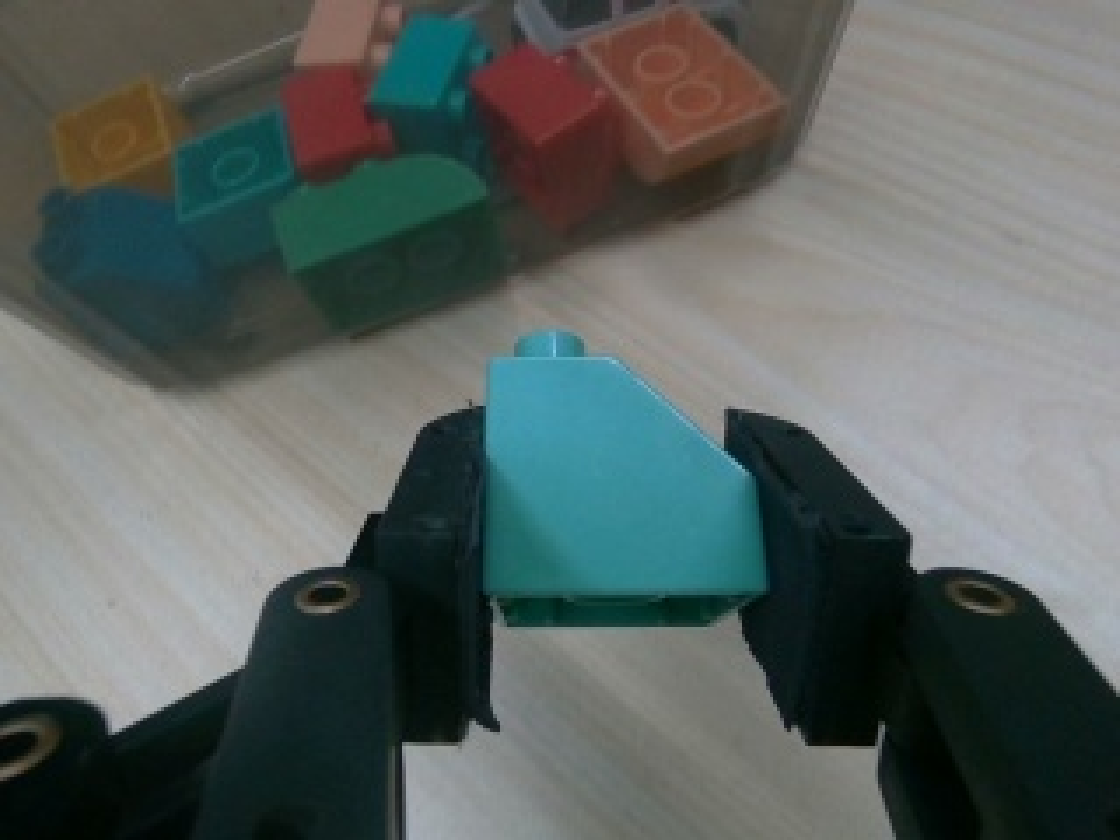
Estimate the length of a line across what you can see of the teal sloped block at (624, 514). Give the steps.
True size ≈ 3.2 cm
Opposite edges: (624, 369), (624, 624)
Size in pixels = 624 - 369 = 255 px
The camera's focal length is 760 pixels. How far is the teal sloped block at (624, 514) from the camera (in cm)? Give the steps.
Depth = focal length × true size / size in pixels = 760 × 3.2 / 255 = 9.5 cm
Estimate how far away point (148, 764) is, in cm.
6.3
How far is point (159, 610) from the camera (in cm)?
17.3
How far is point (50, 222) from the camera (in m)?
0.135
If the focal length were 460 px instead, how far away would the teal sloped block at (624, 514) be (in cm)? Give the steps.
Depth = focal length × true size / size in pixels = 460 × 3.2 / 255 = 5.8 cm
